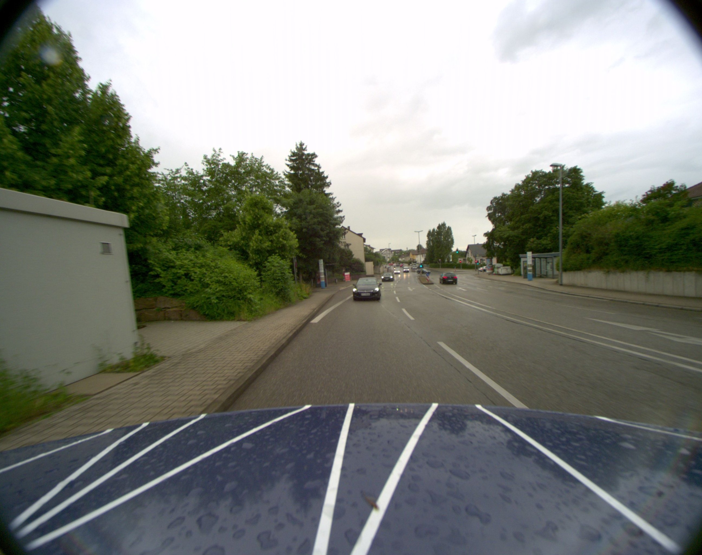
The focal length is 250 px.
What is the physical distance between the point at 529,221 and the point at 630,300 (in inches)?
1525

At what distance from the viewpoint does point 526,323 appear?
26.4ft

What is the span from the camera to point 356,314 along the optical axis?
35.4 ft

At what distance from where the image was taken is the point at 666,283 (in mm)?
12455

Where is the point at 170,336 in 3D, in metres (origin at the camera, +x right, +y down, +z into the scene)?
(-5.07, 1.56, 6.88)

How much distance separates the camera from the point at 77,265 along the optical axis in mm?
3911

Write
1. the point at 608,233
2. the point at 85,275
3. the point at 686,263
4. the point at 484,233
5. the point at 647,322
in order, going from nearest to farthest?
the point at 85,275 → the point at 647,322 → the point at 686,263 → the point at 608,233 → the point at 484,233

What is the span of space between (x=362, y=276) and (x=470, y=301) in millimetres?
38996

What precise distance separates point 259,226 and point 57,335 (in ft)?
40.6

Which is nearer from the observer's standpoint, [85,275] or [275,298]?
[85,275]

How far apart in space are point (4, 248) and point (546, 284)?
30.8m

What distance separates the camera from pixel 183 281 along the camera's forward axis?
904 centimetres

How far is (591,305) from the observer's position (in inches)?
469

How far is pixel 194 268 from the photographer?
372 inches

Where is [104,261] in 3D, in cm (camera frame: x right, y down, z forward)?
(-439, -34, 438)

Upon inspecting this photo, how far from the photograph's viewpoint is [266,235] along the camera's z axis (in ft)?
51.6

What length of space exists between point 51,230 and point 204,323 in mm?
5195

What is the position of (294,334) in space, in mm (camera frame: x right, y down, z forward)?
(-1598, 1507, 6845)

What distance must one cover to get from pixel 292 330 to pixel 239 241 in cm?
958

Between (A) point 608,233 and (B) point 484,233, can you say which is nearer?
(A) point 608,233

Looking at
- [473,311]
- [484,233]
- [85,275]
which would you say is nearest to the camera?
[85,275]

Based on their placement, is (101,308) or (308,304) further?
(308,304)

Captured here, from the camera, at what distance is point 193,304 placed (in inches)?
330
